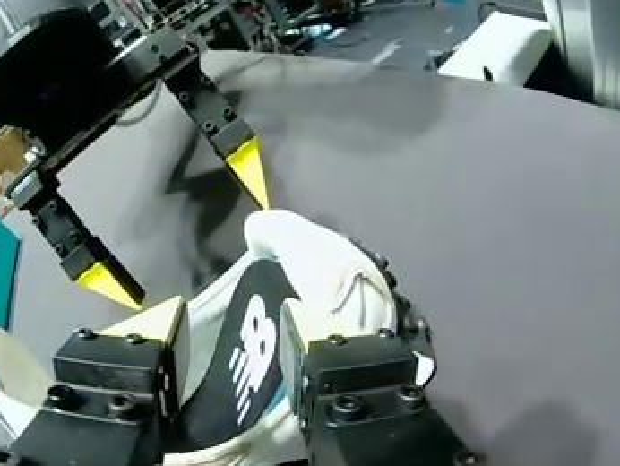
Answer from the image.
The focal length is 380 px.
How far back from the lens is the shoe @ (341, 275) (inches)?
Roughly 5.8 inches.
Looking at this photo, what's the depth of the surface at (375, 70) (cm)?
Roughly 43.2 centimeters.
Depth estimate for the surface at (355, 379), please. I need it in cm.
Roughly 8.0 centimeters.
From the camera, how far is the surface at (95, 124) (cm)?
Roughly 17.7 centimeters.
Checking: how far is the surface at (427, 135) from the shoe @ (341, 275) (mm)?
Roughly 219 millimeters.
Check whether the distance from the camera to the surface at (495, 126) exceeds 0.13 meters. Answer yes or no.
Yes.
